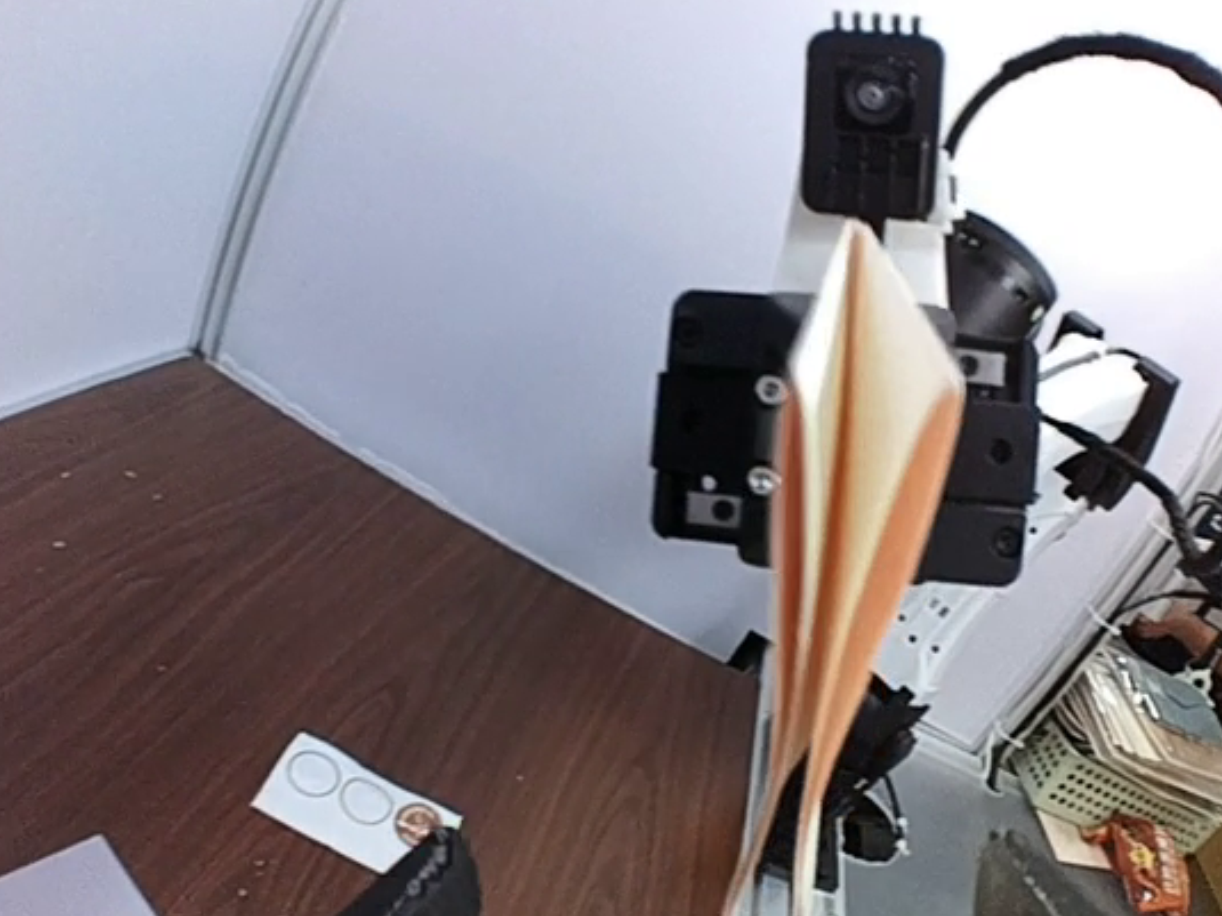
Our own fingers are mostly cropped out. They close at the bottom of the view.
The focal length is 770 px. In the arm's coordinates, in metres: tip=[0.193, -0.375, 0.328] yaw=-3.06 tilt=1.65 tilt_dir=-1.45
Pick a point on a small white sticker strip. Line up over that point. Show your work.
Small white sticker strip: at (330, 798)
Where the gripper would land: below the image
Gap right in the image ≈ -0.102 m
Gap up in the image ≈ 0.231 m
Image right, in the arm's axes = (cos(yaw), sin(yaw)) = (cos(-3.06), sin(-3.06)) = (-0.997, -0.082)
Image up, in the arm's axes = (-sin(yaw), cos(yaw)) = (0.082, -0.997)
Move = gap right × image right + gap up × image up = -0.102 × (-0.997, -0.082) + 0.231 × (0.082, -0.997) = (0.121, -0.222) m
Goal = tip + move = (0.193, -0.375) + (0.121, -0.222) = (0.314, -0.597) m
Distance to move = √(0.121² + (-0.222)²) = 0.253 m
Lined up before moving (within 0.02 m)? 0.253 ≥ 0.02, so no
